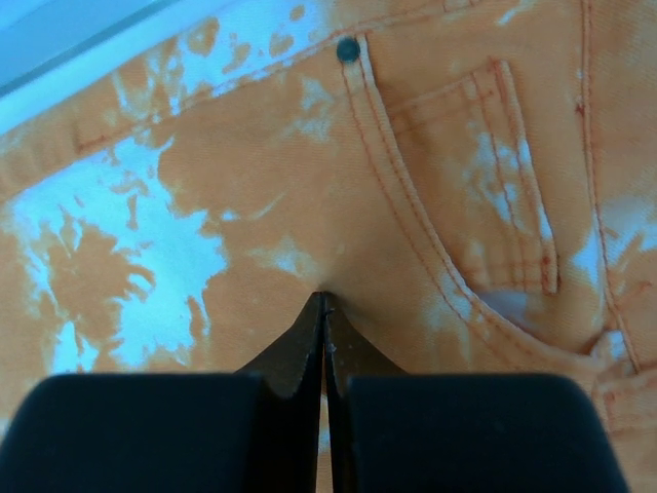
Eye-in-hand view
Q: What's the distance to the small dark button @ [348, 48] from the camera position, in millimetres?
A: 130 millimetres or so.
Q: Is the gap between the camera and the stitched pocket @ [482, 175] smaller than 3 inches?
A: Nope
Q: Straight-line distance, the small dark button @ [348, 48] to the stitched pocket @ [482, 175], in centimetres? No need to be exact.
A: Roughly 6 centimetres.
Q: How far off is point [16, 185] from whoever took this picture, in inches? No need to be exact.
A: Close to 7 inches.
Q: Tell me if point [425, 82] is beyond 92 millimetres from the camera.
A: Yep
